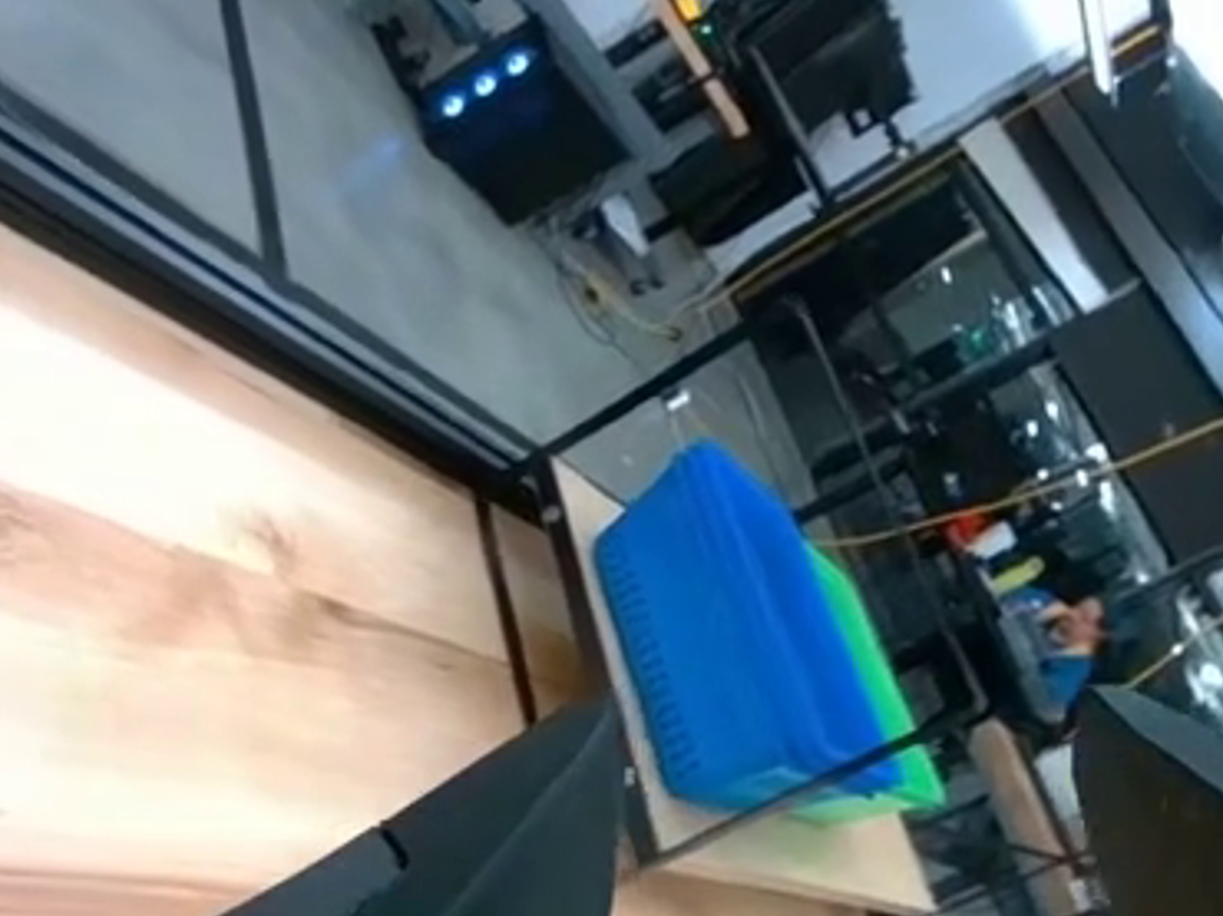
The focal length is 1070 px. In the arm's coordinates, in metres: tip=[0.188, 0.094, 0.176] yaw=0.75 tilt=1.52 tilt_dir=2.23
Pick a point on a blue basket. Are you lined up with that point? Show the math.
Blue basket: pixel (735, 656)
Where the gripper would land if lowered straight down: left of the picture
Gap right in the picture ≈ 0.131 m
Gap up in the picture ≈ 0.278 m
Picture right, in the arm's axes = (cos(yaw), sin(yaw)) = (cos(0.75), sin(0.75)) = (0.732, 0.682)
Picture up, in the arm's axes = (-sin(yaw), cos(yaw)) = (-0.682, 0.732)
Move = gap right * picture right + gap up * picture up = 0.131 * (0.732, 0.682) + 0.278 * (-0.682, 0.732) = (-0.094, 0.293) m
Goal = tip + move = (0.188, 0.094) + (-0.094, 0.293) = (0.094, 0.387) m
Distance to move = sqrt((-0.094)^2 + 0.293^2) = 0.308 m
Lined up (within 0.02 m)? 0.308 >= 0.02, so no
